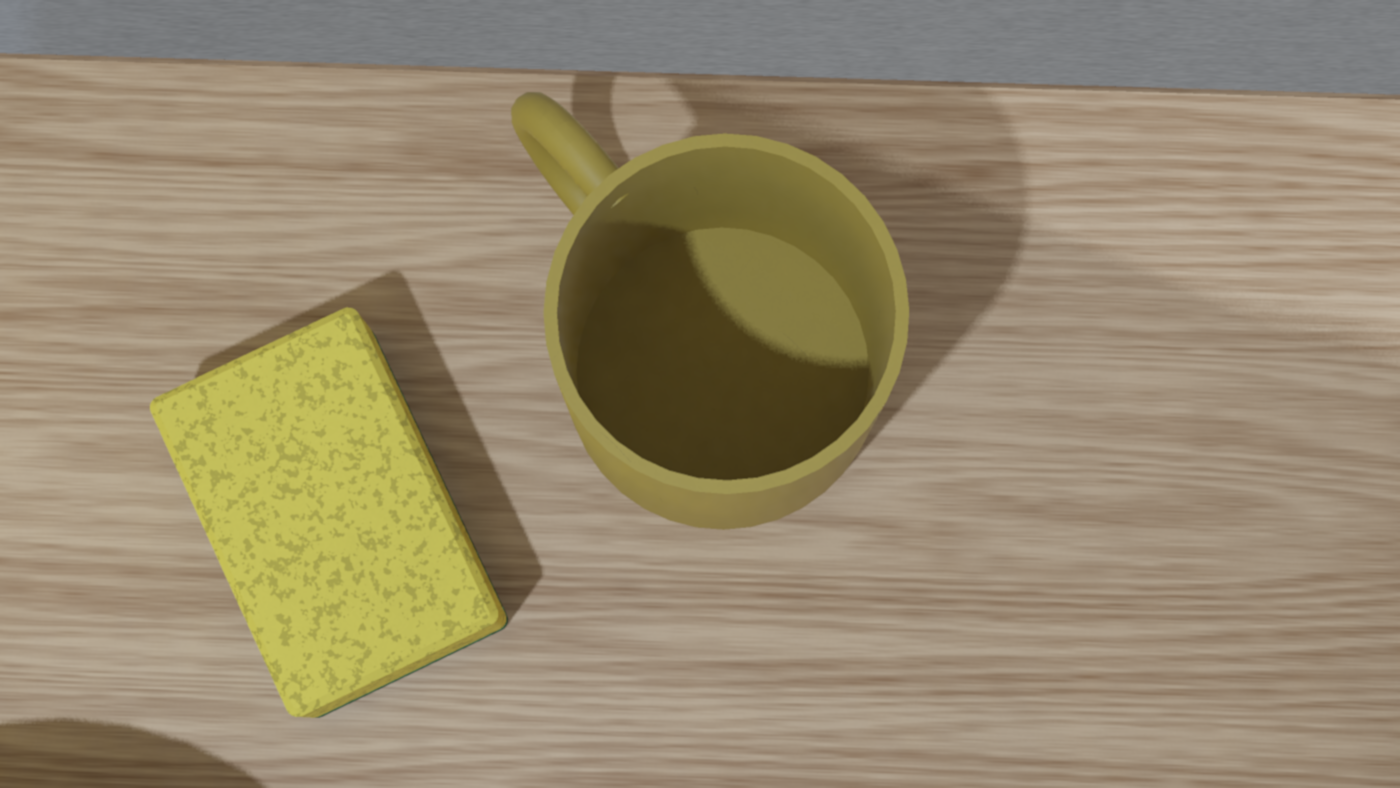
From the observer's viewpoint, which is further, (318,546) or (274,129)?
(274,129)

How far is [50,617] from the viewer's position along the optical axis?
632 mm

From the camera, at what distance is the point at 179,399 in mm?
605

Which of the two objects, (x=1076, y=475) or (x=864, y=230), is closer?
(x=864, y=230)

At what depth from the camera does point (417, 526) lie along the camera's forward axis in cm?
60.0

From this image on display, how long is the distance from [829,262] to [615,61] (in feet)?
2.229

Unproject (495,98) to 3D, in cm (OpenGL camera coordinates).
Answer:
(-5.4, 7.9, -65.1)

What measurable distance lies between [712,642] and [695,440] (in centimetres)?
5.2

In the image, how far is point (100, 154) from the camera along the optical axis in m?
0.649

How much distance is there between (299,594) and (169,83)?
14.9 cm

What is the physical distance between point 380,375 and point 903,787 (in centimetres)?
16.9

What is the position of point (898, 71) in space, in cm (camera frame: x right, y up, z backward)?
(10.4, 17.0, -128.7)

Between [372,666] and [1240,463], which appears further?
[1240,463]

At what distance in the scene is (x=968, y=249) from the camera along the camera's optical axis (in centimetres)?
64.6

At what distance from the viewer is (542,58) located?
1288 millimetres

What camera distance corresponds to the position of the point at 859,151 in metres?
0.649

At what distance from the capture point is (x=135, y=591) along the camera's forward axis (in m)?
0.633

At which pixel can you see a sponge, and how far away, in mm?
[328,515], 601 mm
